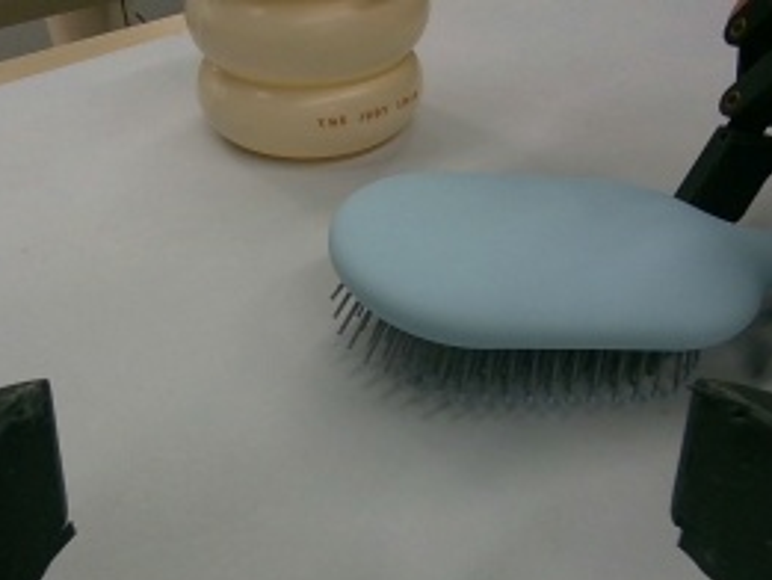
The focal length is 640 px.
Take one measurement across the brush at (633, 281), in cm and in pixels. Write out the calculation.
Real size ≈ 6.5 cm
Edge pixels: (627, 397), (638, 187)
Size in pixels = sqrt((638 - 627)^2 + (397 - 187)^2) = 210 px
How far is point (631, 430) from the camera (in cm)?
17.9
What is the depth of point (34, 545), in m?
0.08
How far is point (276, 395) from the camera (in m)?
0.19
